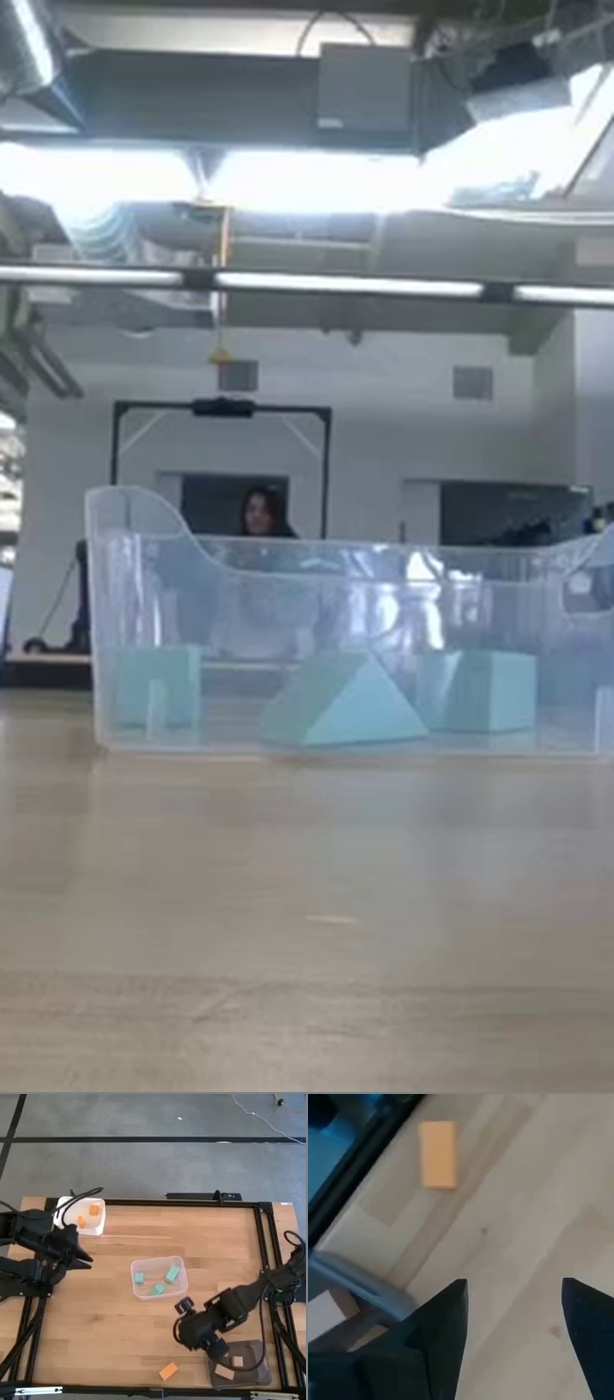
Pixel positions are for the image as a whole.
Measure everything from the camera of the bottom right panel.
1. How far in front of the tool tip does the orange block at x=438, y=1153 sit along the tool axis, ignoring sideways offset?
18.2cm forward.
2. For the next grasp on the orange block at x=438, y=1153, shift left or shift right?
I'd say left.
